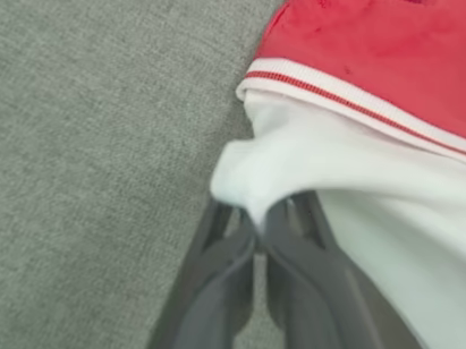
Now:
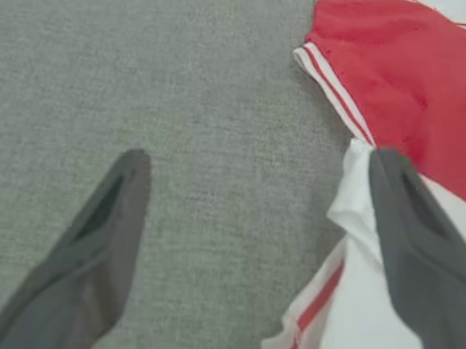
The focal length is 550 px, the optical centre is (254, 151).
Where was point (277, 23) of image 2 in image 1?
out of view
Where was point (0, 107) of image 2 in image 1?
out of view
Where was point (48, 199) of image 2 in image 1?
out of view
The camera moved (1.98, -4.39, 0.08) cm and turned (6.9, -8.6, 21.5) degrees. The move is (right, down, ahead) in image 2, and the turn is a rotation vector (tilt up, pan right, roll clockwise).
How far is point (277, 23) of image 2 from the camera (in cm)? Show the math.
Same point in image 1: out of view, so can't triangulate
Depth ≈ 29.5 cm
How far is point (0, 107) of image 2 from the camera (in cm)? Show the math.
Same point in image 1: out of view, so can't triangulate
Depth ≈ 21.5 cm
